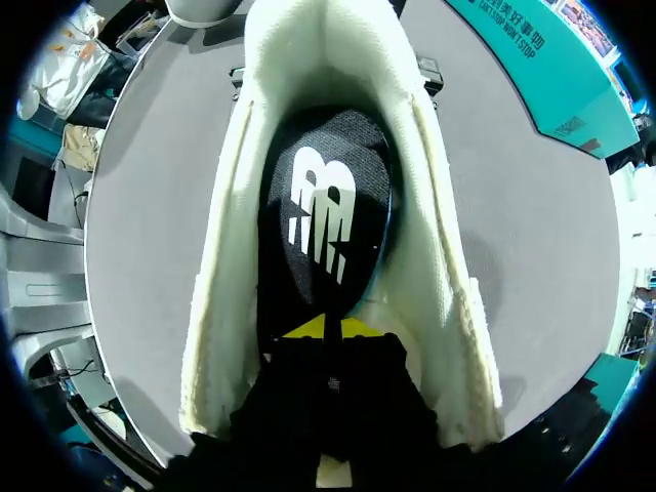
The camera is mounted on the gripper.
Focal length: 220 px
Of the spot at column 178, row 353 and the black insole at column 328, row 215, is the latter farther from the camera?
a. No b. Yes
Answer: a.
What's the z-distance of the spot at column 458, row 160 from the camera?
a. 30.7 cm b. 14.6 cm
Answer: b.
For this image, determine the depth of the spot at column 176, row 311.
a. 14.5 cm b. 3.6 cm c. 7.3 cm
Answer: a.
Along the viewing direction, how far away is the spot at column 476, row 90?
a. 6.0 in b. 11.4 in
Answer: a.
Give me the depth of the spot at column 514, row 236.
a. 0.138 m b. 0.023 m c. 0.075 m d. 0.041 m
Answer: a.
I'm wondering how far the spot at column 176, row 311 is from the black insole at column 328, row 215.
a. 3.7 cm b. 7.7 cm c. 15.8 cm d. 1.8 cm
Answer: c.
